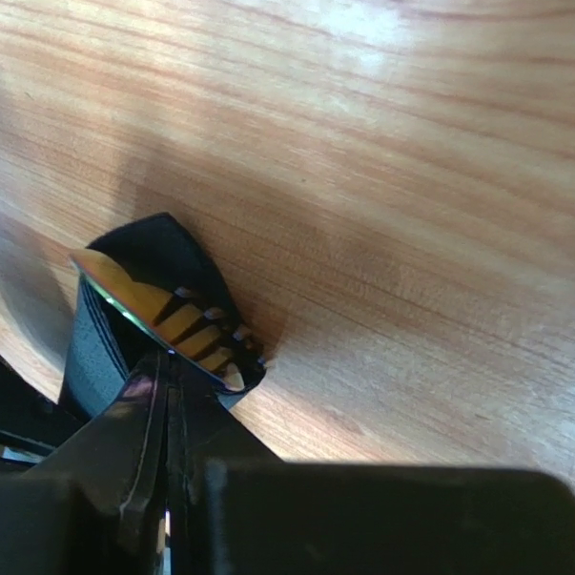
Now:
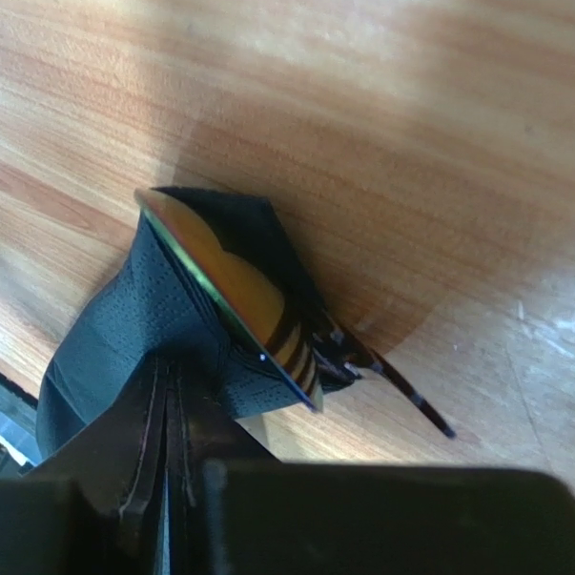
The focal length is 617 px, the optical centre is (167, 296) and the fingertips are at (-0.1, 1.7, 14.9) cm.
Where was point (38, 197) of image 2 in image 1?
[32, 243]
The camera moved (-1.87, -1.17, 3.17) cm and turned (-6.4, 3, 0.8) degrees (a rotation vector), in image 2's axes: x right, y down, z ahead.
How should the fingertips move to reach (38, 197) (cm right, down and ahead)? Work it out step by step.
Match in image 1: (32, 243)
Lens distortion: small
Corrected for the turn = (32, 243) rotated by (6.4, -3, -0.8) degrees = (-6, 174)
Shift in x = -6 - 38 = -44 px
Pixels from centre = -6 - 167 = -173 px
Depth = (focal length * move right - pixels from centre * move ahead) / shift = (617 * (-1.87) - (-173) * 3.17) / (-44) = (-1153.79 - (-548.41)) / (-44) = -605.38 / (-44) = 13.8 cm
Right of the camera = (x - centre x) * depth / focal length = (38 - 167) * 13.8 / 617 = -2.9 cm
Down from the camera = (y - centre y) * depth / focal length = (197 - 296) * 13.8 / 617 = -2.2 cm
Offset = (right, down, depth) - fingertips = (-2.9, -2.2, 13.8) - (-0.1, 1.7, 14.9) = (-2.8, -3.9, -1.1) cm
Between the fingers? no
